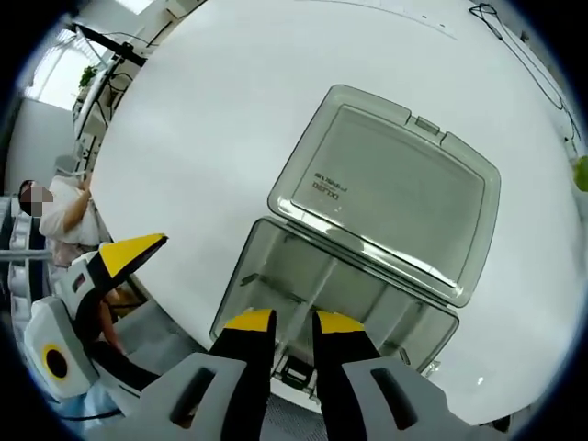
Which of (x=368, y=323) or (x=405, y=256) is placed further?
(x=368, y=323)

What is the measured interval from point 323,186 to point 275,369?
14.8 centimetres

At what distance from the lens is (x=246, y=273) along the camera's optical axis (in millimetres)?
143

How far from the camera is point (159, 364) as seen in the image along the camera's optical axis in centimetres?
16.2

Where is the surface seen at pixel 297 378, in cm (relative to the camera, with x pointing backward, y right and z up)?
(-12.2, 0.2, -12.6)

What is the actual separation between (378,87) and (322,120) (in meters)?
0.09

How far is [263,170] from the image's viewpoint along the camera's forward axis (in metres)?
0.17

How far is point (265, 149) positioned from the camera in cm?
17.2

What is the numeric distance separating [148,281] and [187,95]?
0.934 ft

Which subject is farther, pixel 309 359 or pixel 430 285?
pixel 309 359

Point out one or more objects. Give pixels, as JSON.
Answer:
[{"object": "open clear-grey plastic box", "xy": [385, 197]}]

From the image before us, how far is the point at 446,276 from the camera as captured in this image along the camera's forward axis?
0.10 meters

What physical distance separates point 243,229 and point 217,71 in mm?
233

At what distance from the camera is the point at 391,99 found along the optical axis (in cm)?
14.1

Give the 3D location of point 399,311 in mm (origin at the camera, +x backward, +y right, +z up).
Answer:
(-136, 89, -74)

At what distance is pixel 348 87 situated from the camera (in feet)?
0.40

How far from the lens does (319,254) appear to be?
0.16m

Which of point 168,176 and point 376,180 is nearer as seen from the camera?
point 376,180
